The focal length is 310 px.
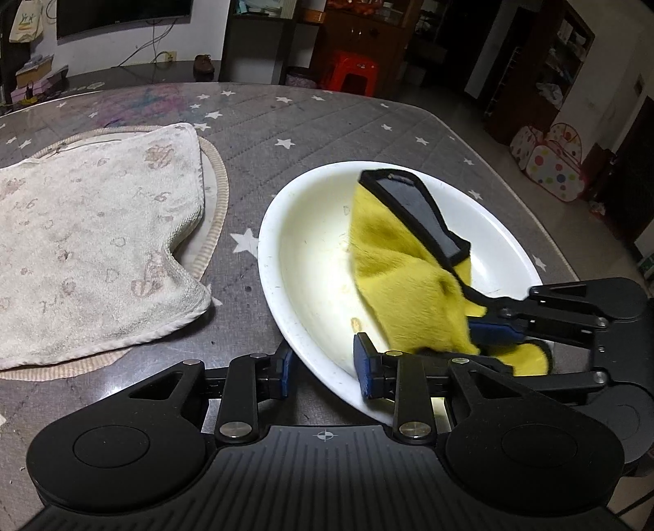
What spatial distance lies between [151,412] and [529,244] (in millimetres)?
408

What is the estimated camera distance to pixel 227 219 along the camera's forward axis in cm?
22.8

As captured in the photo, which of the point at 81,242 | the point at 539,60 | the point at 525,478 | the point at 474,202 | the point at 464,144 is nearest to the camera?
the point at 525,478

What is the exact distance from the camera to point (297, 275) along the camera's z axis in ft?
0.597

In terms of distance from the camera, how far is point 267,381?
0.324 feet

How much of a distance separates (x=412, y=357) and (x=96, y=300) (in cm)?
18.8

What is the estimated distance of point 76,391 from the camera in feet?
0.384

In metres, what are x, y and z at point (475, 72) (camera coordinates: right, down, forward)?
(2.327, -3.046, 3.603)

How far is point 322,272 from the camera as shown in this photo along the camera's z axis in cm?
20.2

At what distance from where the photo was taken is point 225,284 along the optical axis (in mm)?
190

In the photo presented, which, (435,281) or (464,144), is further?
(464,144)

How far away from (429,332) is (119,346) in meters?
0.172

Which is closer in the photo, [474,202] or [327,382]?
[327,382]

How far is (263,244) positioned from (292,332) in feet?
0.200

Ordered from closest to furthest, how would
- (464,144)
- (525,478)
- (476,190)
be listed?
(525,478) < (476,190) < (464,144)

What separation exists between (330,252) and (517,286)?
0.158 m

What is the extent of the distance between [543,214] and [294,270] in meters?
2.691

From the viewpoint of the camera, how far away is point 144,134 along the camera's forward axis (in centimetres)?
28.3

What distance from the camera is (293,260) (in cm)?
18.6

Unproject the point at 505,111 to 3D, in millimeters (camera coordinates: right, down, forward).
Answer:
(2186, -1901, 2869)

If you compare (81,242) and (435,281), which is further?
(81,242)

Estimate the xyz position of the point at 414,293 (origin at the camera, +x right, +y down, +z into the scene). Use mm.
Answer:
(48, 13, 158)

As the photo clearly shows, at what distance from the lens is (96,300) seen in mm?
157
